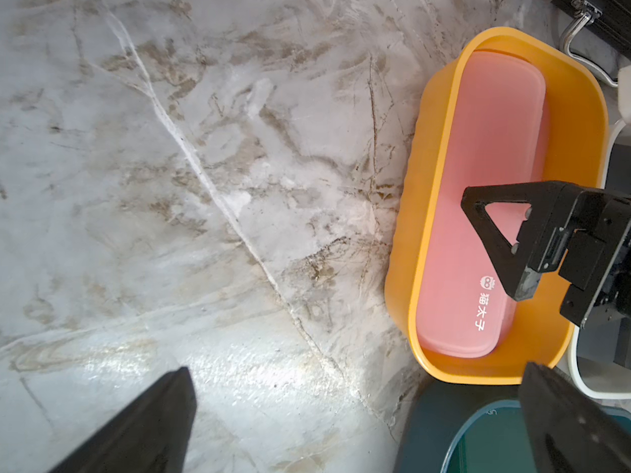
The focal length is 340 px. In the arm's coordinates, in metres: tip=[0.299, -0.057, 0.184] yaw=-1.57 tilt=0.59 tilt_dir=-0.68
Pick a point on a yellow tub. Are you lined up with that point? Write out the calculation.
Yellow tub: at (539, 337)
Where the gripper would land: (268, 260)
Error right in the image ≈ 0.225 m
Error up in the image ≈ -0.073 m
Image right, in the arm's axes = (cos(yaw), sin(yaw)) = (cos(-1.57), sin(-1.57)) = (0.001, -1.000)
Image up, in the arm's axes = (-sin(yaw), cos(yaw)) = (1.000, 0.001)
Move = error right × image right + error up × image up = 0.225 × (0.001, -1.000) + (-0.073) × (1.000, 0.001) = (-0.073, -0.225) m
Target = tip + move = (0.299, -0.057) + (-0.073, -0.225) = (0.226, -0.282) m
Distance to move = √((-0.073)² + (-0.225)²) = 0.237 m
Lined up (within 0.02 m)? 0.237 ≥ 0.02, so no
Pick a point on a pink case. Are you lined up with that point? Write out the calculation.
Pink case: at (499, 129)
Where the gripper would land: (268, 260)
Error right in the image ≈ 0.179 m
Error up in the image ≈ 0.095 m
Image right, in the arm's axes = (cos(yaw), sin(yaw)) = (cos(-1.57), sin(-1.57)) = (0.001, -1.000)
Image up, in the arm's axes = (-sin(yaw), cos(yaw)) = (1.000, 0.001)
Move = error right × image right + error up × image up = 0.179 × (0.001, -1.000) + 0.095 × (1.000, 0.001) = (0.095, -0.179) m
Target = tip + move = (0.299, -0.057) + (0.095, -0.179) = (0.394, -0.236) m
Distance to move = √(0.095² + (-0.179)²) = 0.203 m
Lined up (within 0.02 m)? 0.203 ≥ 0.02, so no
